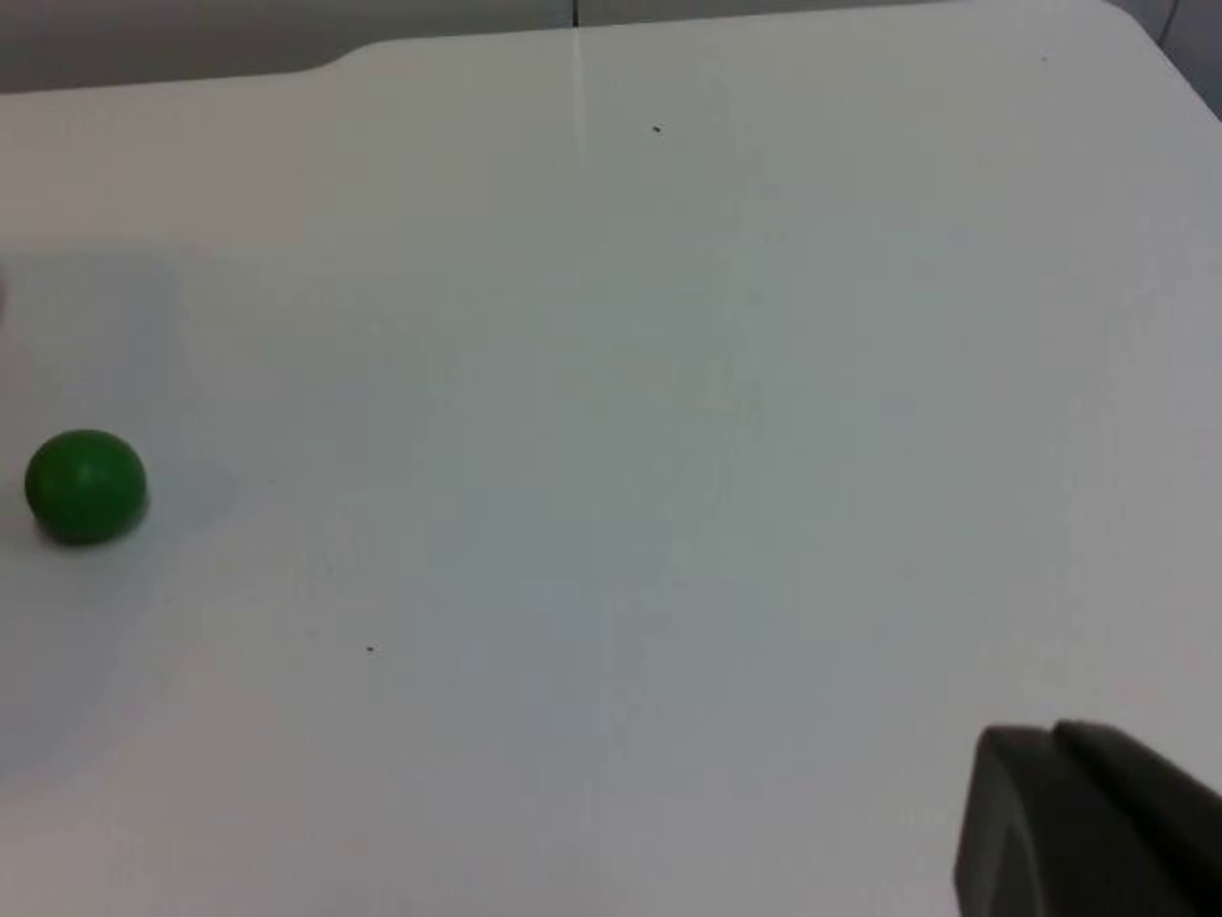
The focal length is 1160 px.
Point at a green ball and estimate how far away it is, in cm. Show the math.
Pixel: (86, 491)
Endpoints: (85, 430), (85, 543)
Size in the image = 543 − 430 = 113 px
Real size ≈ 4.6 cm
Distance from the camera = focal length × real size / size in the image = 1160 × 4.6 / 113 = 47.2 cm
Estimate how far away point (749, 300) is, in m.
0.583
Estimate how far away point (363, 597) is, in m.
0.468
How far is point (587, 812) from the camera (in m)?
0.409
